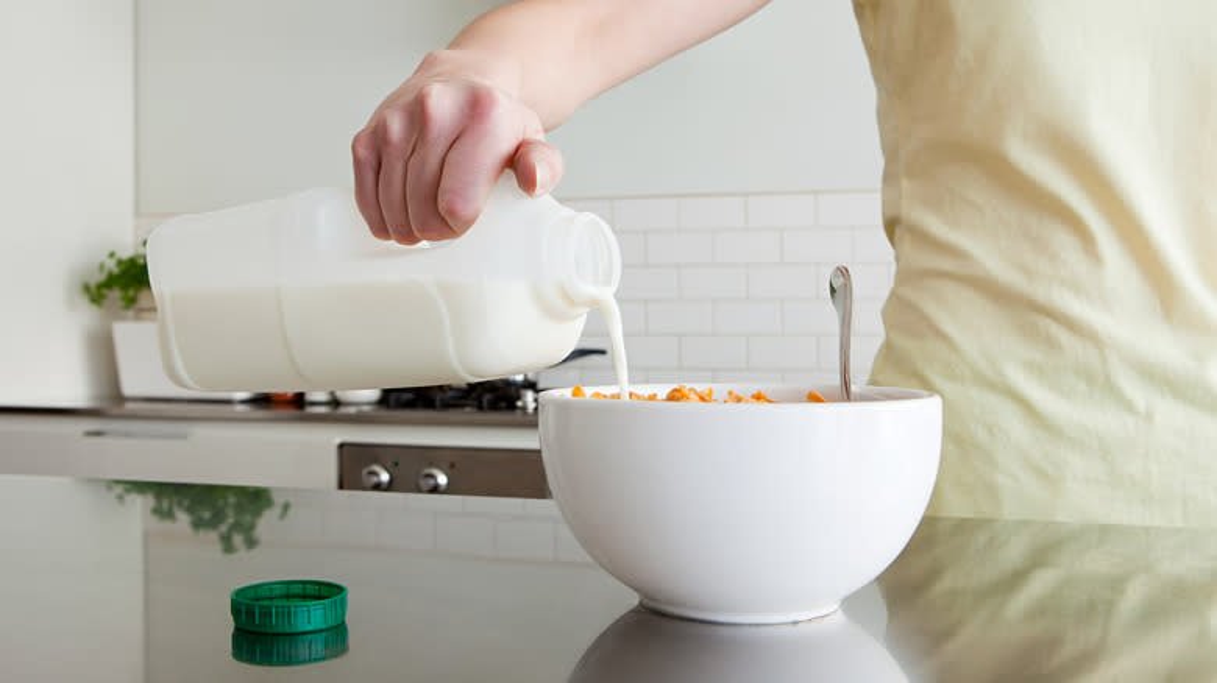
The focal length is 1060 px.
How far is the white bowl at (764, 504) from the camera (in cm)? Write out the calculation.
Edge pixels: (544, 468), (939, 468)
True span ≈ 16.9 cm
Span in the image = 939 − 544 = 395 px
Depth = focal length × true span ÷ span in the image = 1060 × 16.9 ÷ 395 = 45.4 cm
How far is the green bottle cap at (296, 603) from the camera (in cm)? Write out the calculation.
Edge pixels: (229, 607), (347, 607)
True span ≈ 5.1 cm
Span in the image = 347 − 229 = 118 px
Depth = focal length × true span ÷ span in the image = 1060 × 5.1 ÷ 118 = 45.8 cm
